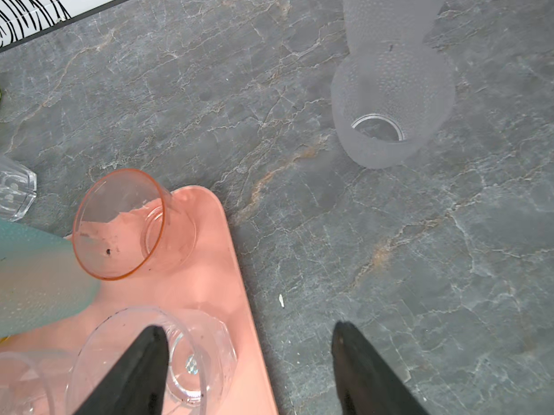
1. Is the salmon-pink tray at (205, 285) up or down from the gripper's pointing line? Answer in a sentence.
In the gripper's own frame, pointing straight at the salmon-pink tray at (205, 285) requires the gripper to move down.
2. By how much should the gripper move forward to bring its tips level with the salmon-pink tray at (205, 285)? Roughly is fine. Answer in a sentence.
The salmon-pink tray lies ahead of the gripper tips, along the gripper axis, by 0.13 meters.
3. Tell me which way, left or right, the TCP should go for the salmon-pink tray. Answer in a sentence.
From the hand's current position, the salmon-pink tray is to the left.
